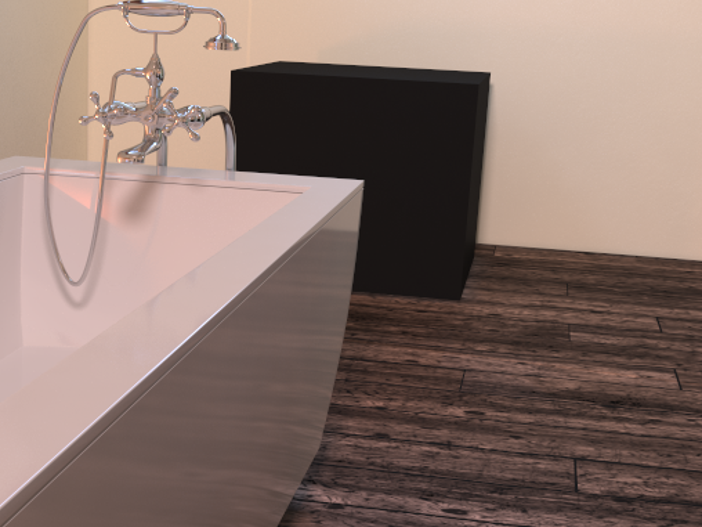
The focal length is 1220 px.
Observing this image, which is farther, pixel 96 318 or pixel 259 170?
pixel 259 170

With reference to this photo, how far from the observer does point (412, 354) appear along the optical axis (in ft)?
12.1

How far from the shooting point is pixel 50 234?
2.46 meters

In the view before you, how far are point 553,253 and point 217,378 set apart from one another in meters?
3.92

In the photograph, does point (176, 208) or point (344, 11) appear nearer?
point (176, 208)

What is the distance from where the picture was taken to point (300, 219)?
2.13 m

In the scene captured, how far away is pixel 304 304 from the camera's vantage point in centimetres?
208

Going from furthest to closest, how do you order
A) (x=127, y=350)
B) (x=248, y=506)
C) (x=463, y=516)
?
(x=463, y=516)
(x=248, y=506)
(x=127, y=350)

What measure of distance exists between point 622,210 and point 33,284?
10.8ft

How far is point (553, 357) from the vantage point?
3.72m

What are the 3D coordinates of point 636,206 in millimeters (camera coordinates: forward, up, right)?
(5296, 243, 1224)

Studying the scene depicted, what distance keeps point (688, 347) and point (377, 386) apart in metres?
1.14

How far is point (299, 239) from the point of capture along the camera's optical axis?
6.42 ft

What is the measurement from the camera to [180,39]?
545 cm

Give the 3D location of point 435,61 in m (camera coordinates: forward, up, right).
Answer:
(5.30, 0.87, 0.37)

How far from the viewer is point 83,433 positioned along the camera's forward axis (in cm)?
106

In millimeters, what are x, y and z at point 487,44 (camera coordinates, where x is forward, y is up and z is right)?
(5246, 931, 579)

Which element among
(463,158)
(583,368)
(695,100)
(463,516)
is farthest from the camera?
(695,100)

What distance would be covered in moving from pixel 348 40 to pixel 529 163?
0.95m

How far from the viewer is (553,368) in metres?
3.61

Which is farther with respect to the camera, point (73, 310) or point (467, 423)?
point (467, 423)

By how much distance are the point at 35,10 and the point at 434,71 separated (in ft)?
5.35

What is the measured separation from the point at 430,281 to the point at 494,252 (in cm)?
96
